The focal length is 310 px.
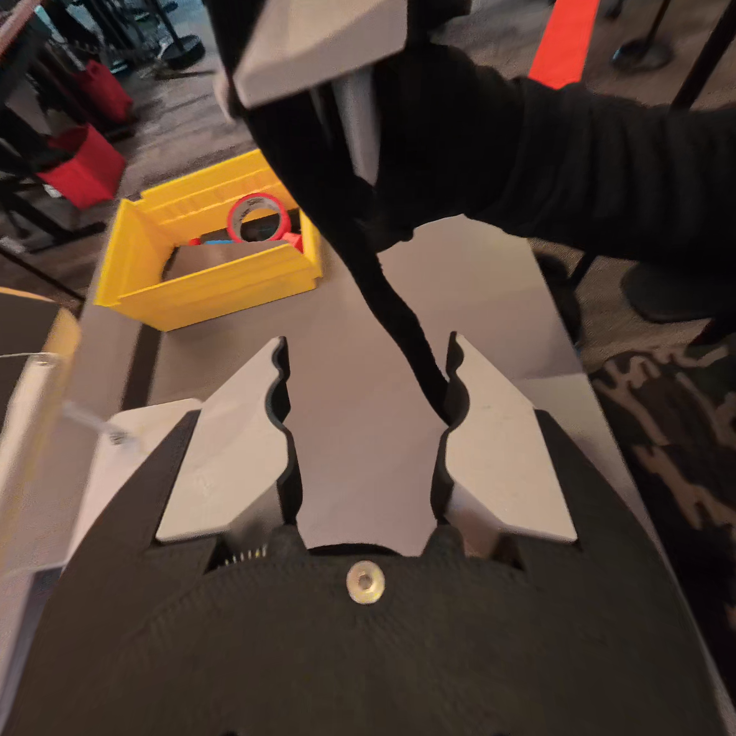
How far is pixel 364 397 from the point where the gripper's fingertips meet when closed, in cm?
23.6

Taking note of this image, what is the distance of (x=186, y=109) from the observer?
7.776 ft

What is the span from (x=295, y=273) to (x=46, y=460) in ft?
1.503

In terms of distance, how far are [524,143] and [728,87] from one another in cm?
208.1

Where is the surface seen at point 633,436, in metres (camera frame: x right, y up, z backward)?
(0.292, -0.075, -0.339)

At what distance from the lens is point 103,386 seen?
1.595ft

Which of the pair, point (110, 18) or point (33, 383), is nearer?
point (33, 383)

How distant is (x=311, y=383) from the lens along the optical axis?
407mm

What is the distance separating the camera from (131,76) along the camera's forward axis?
2874mm

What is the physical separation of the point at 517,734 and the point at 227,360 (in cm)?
47.5

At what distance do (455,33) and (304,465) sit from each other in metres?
2.776

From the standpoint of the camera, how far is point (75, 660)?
0.045 meters

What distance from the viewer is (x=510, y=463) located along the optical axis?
0.073m

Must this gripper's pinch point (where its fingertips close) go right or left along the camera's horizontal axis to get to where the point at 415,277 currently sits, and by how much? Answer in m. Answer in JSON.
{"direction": "right", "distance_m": 0.066}

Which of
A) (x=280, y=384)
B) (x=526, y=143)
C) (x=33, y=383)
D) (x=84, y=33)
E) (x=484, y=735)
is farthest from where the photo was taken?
(x=84, y=33)

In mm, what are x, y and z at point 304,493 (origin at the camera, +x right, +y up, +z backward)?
(-73, -144, -353)

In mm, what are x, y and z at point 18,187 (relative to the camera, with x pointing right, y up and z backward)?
(-2506, 1292, -2212)

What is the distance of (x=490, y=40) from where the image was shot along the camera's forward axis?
5.976 ft

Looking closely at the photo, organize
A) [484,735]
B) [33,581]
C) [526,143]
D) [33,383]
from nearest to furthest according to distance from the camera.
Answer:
1. [484,735]
2. [526,143]
3. [33,383]
4. [33,581]

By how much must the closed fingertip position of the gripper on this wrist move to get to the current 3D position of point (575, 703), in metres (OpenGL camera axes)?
(0.026, -0.057, 0.114)

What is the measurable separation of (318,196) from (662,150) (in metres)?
0.257

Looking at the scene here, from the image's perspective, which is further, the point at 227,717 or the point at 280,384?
the point at 280,384

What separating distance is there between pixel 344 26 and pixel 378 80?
0.134 ft

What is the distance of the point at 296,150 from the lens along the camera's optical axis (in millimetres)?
86

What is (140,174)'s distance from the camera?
2135 millimetres

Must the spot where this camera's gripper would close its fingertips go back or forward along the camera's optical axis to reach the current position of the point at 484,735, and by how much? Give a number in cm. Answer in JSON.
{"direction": "back", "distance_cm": 11.6}

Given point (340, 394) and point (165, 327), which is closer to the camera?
point (340, 394)
